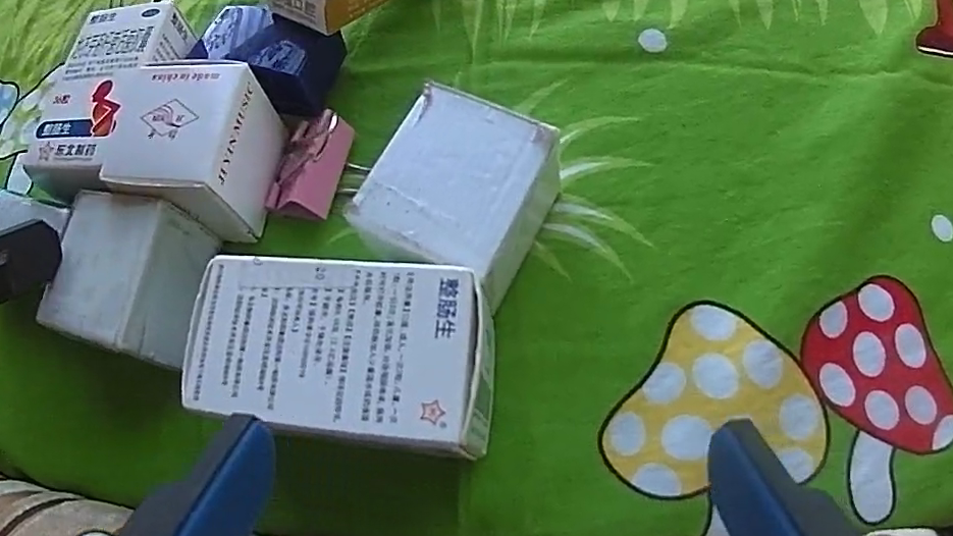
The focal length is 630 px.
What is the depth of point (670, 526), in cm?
15.1
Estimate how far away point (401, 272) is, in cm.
14.1
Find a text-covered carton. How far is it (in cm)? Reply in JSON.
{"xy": [335, 354], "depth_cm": 13.4}
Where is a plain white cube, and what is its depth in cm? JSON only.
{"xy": [453, 185], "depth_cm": 15.5}
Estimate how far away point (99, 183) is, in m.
0.165
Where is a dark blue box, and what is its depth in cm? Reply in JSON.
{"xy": [279, 58], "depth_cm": 18.8}
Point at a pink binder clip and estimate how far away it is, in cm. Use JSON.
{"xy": [310, 170], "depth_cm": 18.7}
